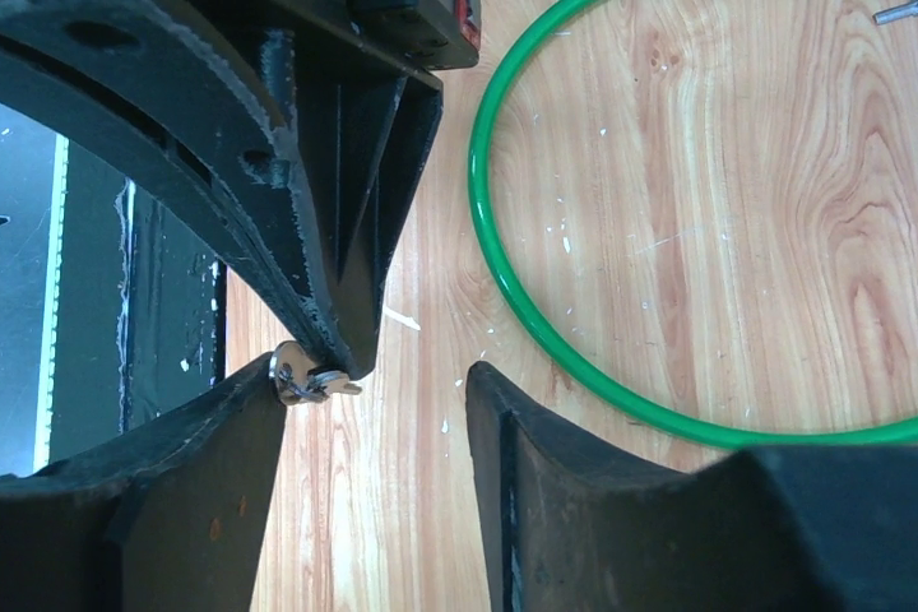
how far left or right do the fingers have to go to be in line with the glossy green hose Answer: 25.6 centimetres to the right
Give the along-axis distance from the fingertip plane to the glossy green hose. Answer: ~4.1 centimetres
